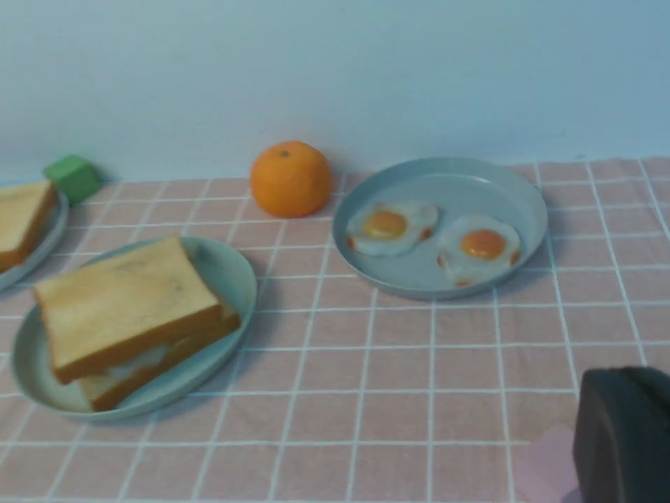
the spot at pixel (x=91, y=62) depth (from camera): 60.7 cm
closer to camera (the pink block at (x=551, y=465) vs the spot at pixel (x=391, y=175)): the pink block at (x=551, y=465)
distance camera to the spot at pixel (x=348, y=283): 52.3 cm
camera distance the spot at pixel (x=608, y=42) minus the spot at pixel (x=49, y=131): -14.9 cm
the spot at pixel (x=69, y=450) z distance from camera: 43.7 cm
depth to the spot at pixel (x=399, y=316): 48.5 cm
